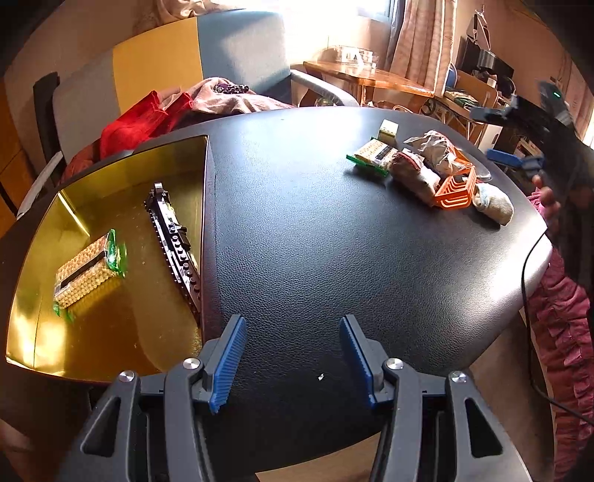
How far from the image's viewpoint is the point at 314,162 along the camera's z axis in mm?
305

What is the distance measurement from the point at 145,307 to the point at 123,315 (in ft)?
0.090

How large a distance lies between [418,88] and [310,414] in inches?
50.45

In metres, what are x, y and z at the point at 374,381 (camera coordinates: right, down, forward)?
(0.029, 0.043, 0.068)

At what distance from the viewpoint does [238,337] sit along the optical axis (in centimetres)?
10.7

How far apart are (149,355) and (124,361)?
0.100 ft

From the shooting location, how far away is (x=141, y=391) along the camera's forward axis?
61 millimetres

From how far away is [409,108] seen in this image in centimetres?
92.7

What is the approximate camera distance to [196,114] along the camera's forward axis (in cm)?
48.9

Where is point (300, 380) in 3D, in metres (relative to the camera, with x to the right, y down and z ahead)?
(0.006, 0.089, 0.151)

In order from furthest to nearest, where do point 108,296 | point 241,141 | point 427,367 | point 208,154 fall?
point 241,141 → point 208,154 → point 108,296 → point 427,367

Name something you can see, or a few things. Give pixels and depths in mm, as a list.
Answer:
- gold container [111,207]: 245 mm

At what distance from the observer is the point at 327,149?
32.9cm

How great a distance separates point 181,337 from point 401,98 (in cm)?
154.6

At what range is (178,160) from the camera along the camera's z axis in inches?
10.24

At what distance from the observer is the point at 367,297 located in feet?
0.622

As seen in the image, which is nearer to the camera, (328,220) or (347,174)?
(328,220)

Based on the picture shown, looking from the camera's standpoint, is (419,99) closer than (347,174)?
No
